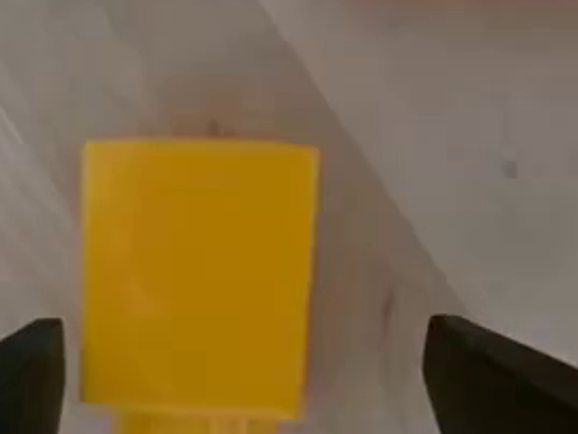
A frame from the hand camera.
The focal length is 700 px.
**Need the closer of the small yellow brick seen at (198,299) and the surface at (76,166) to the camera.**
small yellow brick seen at (198,299)

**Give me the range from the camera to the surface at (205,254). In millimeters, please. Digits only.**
95

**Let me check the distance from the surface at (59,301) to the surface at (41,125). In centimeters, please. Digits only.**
3.2

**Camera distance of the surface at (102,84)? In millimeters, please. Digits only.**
118

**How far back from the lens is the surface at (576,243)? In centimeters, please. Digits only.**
12.5

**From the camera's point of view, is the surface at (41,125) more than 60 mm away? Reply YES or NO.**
YES.

